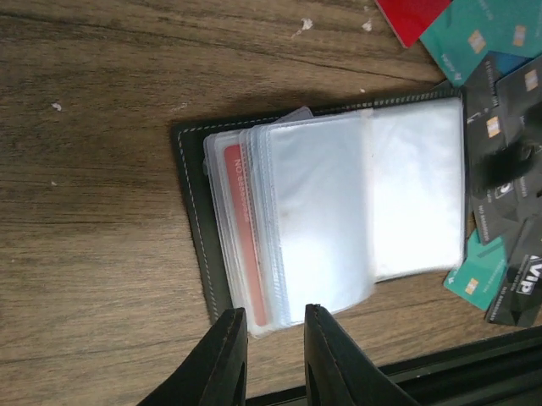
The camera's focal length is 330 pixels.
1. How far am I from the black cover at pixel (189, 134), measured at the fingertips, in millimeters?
89 mm
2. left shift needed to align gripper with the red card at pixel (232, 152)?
yes
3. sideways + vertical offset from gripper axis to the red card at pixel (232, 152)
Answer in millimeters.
left by 17 mm, up by 35 mm
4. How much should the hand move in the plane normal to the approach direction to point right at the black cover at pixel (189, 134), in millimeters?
left by 37 mm, up by 39 mm
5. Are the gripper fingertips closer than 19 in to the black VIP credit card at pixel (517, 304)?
yes
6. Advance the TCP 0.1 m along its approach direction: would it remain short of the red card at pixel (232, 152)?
no
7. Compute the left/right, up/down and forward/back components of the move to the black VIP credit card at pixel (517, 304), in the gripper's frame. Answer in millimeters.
right by 187 mm, down by 104 mm, forward by 127 mm
